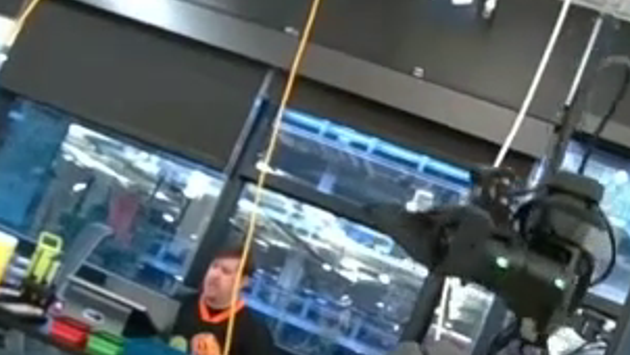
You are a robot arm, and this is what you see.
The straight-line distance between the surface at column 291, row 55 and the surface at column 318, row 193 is 0.7 m.
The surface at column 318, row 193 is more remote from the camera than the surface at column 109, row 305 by 1.2 m.
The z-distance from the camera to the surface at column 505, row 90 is 3.4 m.
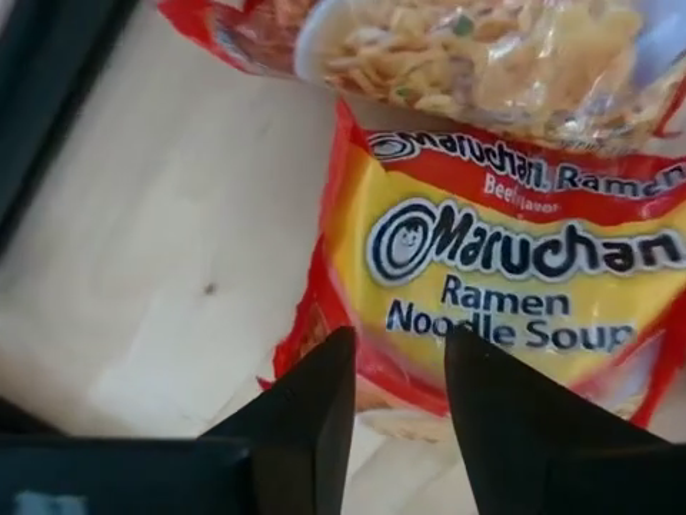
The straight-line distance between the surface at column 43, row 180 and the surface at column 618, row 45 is 0.2 m.
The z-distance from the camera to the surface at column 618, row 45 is 0.1 m.
